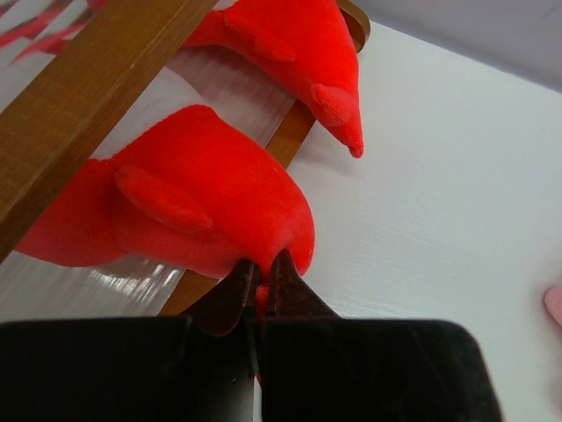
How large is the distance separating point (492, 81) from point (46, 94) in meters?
0.353

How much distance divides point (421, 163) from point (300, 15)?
0.498ft

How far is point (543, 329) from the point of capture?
10.43 inches

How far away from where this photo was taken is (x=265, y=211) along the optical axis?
0.441 feet

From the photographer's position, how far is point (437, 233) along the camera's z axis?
0.876 feet

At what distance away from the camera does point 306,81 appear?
20.1 cm

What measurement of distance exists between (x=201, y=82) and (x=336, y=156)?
0.117 metres

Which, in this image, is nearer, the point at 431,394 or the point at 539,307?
the point at 431,394

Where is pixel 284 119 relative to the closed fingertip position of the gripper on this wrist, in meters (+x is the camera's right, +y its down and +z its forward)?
(0.006, -0.083, 0.089)

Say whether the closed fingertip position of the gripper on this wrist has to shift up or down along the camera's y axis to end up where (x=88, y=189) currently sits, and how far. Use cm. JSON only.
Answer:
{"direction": "up", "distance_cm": 2.6}

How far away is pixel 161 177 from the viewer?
5.08 inches

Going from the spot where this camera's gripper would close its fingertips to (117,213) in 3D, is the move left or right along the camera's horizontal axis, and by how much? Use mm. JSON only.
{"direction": "left", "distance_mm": 61}

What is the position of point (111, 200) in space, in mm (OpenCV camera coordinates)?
(-68, -6, 136)

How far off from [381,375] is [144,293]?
0.214 meters

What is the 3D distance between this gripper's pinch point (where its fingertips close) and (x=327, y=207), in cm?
11.4

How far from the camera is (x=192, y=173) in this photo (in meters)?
0.131

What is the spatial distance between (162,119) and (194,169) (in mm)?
31

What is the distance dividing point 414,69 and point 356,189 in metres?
0.128

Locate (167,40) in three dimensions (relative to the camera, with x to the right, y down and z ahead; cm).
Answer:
(-3.1, -4.7, 9.2)

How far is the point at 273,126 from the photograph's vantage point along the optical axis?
0.853 feet

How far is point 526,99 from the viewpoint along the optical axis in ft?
1.033

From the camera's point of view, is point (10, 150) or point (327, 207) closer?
point (10, 150)

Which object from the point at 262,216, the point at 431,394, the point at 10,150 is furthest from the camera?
the point at 262,216

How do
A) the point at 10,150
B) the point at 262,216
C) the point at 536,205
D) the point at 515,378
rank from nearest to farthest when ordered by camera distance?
the point at 10,150 → the point at 262,216 → the point at 515,378 → the point at 536,205

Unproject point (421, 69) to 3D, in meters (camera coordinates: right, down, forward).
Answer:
(0.121, -0.128, 0.300)

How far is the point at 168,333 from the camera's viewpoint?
0.111 ft
